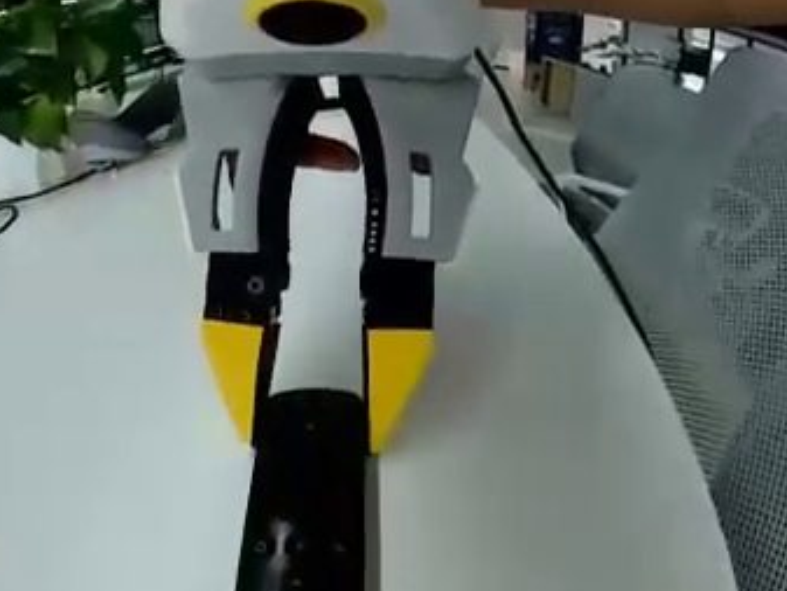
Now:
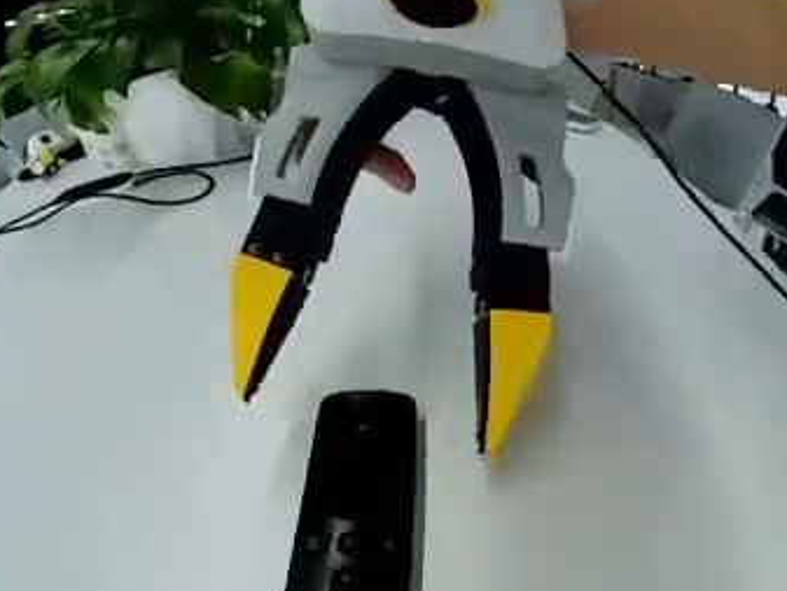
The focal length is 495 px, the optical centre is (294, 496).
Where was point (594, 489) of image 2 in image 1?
[73, 486]
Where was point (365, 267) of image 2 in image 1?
[45, 297]
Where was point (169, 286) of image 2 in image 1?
out of view
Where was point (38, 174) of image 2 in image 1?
out of view
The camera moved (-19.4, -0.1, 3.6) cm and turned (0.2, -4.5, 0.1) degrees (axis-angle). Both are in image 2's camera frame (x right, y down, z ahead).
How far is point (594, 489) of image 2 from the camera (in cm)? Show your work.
Same point in image 1: (73, 486)
Lens distortion: too large to triangulate
Depth ≈ 16.6 cm
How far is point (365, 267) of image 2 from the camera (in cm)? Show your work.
Same point in image 1: (45, 297)
Lens distortion: too large to triangulate
Depth ≈ 27.1 cm
